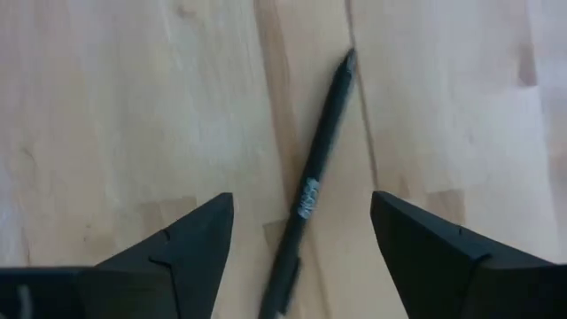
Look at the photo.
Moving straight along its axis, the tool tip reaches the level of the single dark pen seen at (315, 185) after 2.7 centimetres.
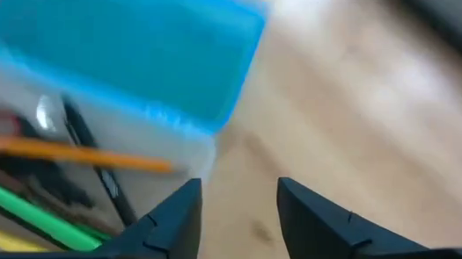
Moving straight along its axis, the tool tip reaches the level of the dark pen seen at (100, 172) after 9.6 centimetres.
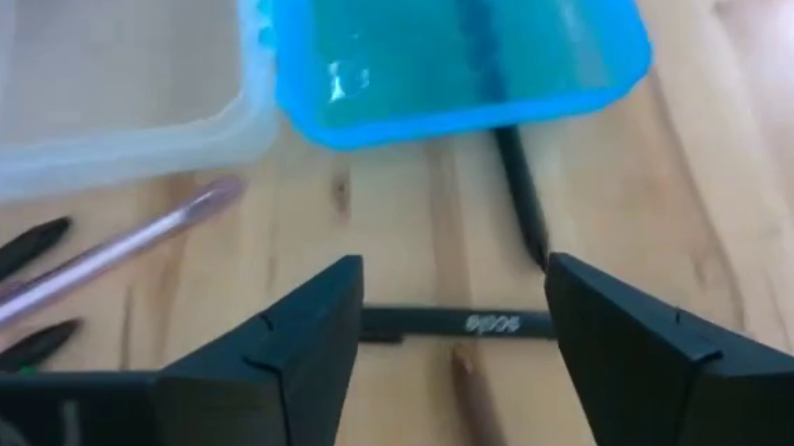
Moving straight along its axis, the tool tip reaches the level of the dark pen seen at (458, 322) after 4.3 centimetres.
